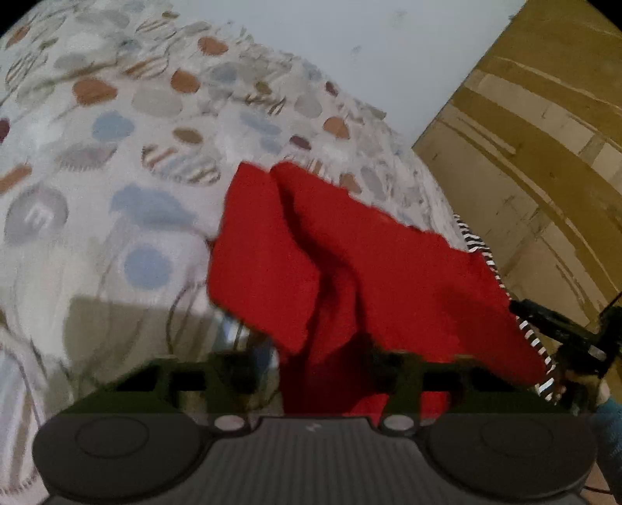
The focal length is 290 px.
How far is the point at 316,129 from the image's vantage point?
0.477 meters

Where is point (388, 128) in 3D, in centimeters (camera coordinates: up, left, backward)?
(40.8, -21.5, -74.7)

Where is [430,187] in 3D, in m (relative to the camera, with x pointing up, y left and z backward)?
(0.206, -0.295, -0.668)

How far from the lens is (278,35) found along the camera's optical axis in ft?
3.303

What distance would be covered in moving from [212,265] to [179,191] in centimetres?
7.7

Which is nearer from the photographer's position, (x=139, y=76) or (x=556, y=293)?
(x=139, y=76)

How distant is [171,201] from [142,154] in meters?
0.073

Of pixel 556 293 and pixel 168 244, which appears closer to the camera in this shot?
pixel 168 244

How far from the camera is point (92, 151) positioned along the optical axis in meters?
0.181

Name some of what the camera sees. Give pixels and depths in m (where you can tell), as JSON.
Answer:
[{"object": "patterned bedspread", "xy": [116, 163], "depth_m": 0.189}, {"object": "small red garment", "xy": [369, 264]}]

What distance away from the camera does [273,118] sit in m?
0.424

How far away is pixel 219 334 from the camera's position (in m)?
0.163

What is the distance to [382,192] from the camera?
19.25 inches

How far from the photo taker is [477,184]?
3.588 ft

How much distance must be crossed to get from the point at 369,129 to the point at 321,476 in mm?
698

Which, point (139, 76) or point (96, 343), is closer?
point (96, 343)

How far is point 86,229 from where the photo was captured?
0.447 ft

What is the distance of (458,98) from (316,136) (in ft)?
4.399
